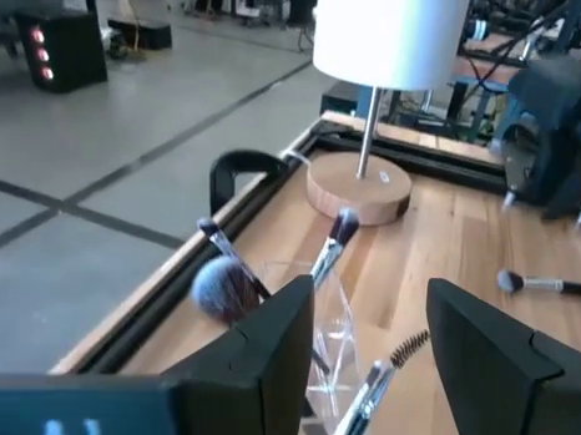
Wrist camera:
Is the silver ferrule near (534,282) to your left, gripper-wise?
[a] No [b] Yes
a

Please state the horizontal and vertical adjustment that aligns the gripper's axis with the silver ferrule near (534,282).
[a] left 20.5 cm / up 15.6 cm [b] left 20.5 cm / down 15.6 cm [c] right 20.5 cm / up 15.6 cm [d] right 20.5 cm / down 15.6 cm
d

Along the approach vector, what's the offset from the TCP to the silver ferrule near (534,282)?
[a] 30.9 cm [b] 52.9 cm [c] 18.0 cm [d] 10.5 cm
a

